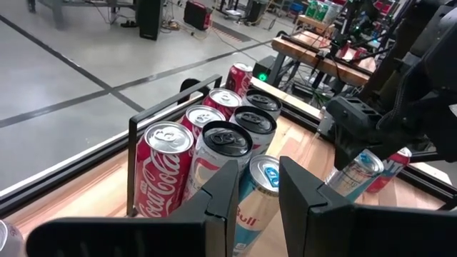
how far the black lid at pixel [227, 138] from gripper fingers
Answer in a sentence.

Right now, the black lid at pixel [227, 138] is 12.6cm from the gripper tips.

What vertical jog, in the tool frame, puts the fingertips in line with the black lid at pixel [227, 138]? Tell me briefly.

The gripper should go 3.3cm down.

